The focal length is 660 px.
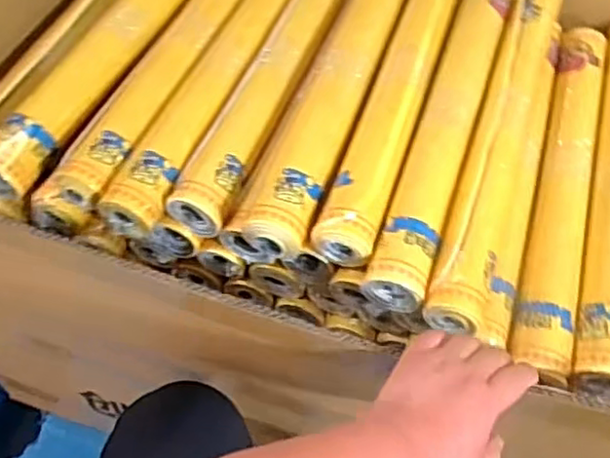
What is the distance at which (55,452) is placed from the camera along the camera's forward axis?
1053 mm

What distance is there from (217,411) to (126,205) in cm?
22.6

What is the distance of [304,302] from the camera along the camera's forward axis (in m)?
0.75

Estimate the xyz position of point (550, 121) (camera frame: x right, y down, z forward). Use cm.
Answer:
(29.8, -13.1, 78.2)

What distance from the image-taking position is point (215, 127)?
28.75 inches

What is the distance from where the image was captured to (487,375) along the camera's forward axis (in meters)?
0.49

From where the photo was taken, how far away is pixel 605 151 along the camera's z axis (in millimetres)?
752

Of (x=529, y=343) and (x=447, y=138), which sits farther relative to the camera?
(x=447, y=138)

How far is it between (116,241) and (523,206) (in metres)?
0.47

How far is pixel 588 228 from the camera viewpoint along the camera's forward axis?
708 mm

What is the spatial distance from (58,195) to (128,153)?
0.08m

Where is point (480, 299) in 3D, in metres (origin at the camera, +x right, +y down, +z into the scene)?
(0.164, 0.066, 0.607)

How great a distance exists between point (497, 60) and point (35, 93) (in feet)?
1.81

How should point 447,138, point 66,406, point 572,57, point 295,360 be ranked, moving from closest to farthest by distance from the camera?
point 295,360
point 447,138
point 572,57
point 66,406

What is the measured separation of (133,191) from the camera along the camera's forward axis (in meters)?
0.67

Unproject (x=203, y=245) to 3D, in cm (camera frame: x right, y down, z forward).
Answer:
(-11.3, 1.8, 73.2)

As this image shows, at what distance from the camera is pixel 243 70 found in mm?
785

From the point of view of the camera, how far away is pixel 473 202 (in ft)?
2.11

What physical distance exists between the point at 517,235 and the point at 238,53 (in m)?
0.40

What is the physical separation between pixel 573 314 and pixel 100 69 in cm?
60.2

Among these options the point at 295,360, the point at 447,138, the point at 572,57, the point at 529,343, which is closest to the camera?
the point at 295,360

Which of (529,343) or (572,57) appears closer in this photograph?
(529,343)

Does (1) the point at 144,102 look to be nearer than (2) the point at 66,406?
Yes
